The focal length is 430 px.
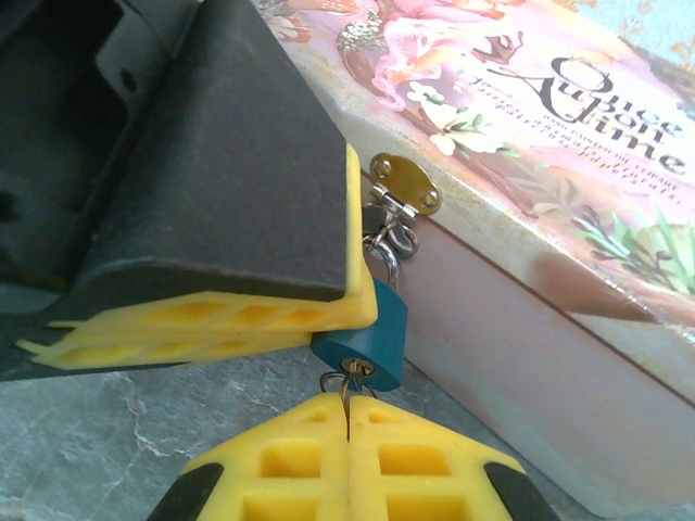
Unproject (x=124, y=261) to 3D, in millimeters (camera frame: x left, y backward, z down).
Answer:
(22, -40, 0)

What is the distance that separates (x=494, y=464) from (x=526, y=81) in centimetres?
14.2

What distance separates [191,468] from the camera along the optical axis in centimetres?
6.4

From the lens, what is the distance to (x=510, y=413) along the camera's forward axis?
0.472 ft

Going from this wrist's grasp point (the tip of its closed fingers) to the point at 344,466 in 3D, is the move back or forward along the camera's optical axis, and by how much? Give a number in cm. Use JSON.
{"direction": "back", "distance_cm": 2.9}

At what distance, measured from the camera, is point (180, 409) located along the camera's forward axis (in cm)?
13.9

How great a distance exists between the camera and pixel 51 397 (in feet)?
0.432

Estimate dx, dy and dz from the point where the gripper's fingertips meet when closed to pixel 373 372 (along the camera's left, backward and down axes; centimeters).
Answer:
(-0.5, -0.5, -0.8)

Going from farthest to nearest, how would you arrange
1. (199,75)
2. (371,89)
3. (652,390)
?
(371,89) > (652,390) > (199,75)

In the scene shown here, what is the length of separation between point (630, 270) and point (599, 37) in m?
0.164

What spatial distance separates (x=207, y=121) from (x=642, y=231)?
11.8 cm

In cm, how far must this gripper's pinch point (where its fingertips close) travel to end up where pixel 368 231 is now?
5.7

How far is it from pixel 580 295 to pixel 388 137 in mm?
64

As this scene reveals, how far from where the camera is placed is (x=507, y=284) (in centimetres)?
11.6

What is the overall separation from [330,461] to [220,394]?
0.298 feet

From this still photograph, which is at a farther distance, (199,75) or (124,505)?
(124,505)

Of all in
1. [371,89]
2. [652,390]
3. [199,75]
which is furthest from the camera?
[371,89]

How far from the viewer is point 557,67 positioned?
0.569ft

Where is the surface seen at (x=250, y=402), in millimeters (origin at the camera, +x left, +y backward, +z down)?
(35, -146, 50)

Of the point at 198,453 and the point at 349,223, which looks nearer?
the point at 349,223

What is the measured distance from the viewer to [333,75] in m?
0.127

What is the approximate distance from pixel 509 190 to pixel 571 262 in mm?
25

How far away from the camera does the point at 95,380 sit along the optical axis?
0.138 metres

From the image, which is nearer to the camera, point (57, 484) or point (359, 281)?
point (359, 281)

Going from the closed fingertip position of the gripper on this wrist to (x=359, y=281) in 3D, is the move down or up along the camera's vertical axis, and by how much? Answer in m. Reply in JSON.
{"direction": "up", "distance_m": 0.031}

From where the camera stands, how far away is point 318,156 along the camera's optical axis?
0.070m

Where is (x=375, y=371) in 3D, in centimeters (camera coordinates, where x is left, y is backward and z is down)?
(-0.5, -9.8, 2.6)
